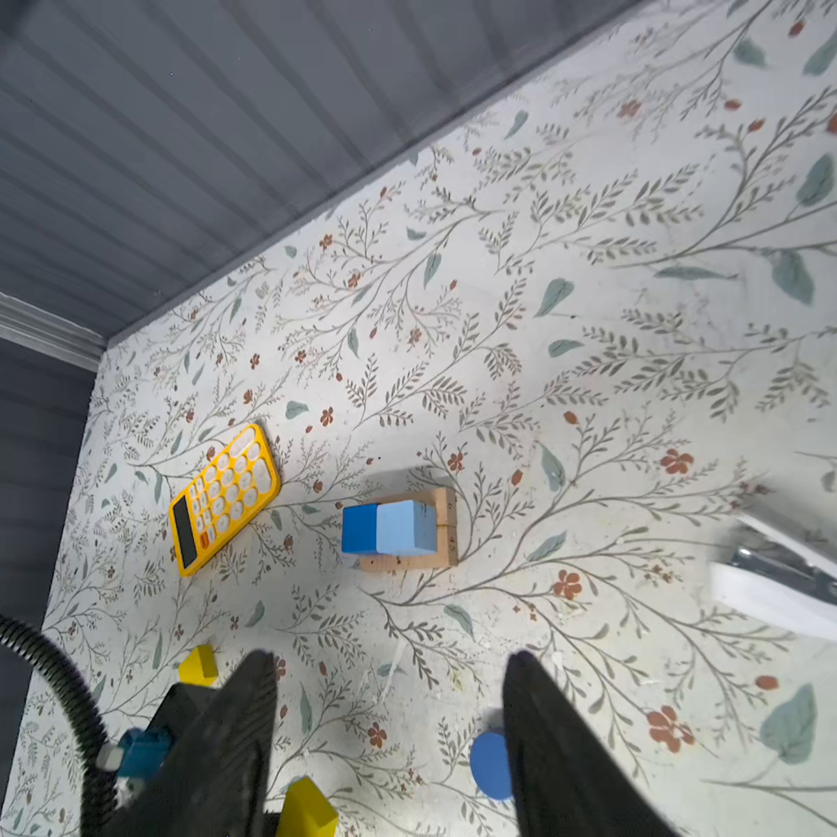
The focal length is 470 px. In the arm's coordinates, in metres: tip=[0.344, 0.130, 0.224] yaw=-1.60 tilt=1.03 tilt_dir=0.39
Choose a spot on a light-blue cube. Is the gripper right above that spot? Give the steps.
Light-blue cube: pixel (407, 521)
Going straight down, the gripper lands at: (610, 649)
Error right in the image ≈ -0.099 m
Error up in the image ≈ 0.070 m
Image right, in the arm's axes = (cos(yaw), sin(yaw)) = (cos(-1.60), sin(-1.60)) = (-0.029, -1.000)
Image up, in the arm's axes = (-sin(yaw), cos(yaw)) = (1.000, -0.029)
Move = error right × image right + error up × image up = -0.099 × (-0.029, -1.000) + 0.070 × (1.000, -0.029) = (0.073, 0.097) m
Goal = tip + move = (0.344, 0.130) + (0.073, 0.097) = (0.417, 0.227) m
Distance to move = √(0.073² + 0.097²) = 0.121 m
Lined up (within 0.02 m)? 0.121 ≥ 0.02, so no
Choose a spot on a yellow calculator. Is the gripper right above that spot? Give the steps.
Yellow calculator: pixel (235, 486)
Going straight down, the gripper lands at: (610, 649)
Error right in the image ≈ -0.317 m
Error up in the image ≈ 0.136 m
Image right, in the arm's axes = (cos(yaw), sin(yaw)) = (cos(-1.60), sin(-1.60)) = (-0.029, -1.000)
Image up, in the arm's axes = (-sin(yaw), cos(yaw)) = (1.000, -0.029)
Move = error right × image right + error up × image up = -0.317 × (-0.029, -1.000) + 0.136 × (1.000, -0.029) = (0.145, 0.313) m
Goal = tip + move = (0.344, 0.130) + (0.145, 0.313) = (0.489, 0.443) m
Distance to move = √(0.145² + 0.313²) = 0.345 m
Lined up (within 0.02 m)? 0.345 ≥ 0.02, so no
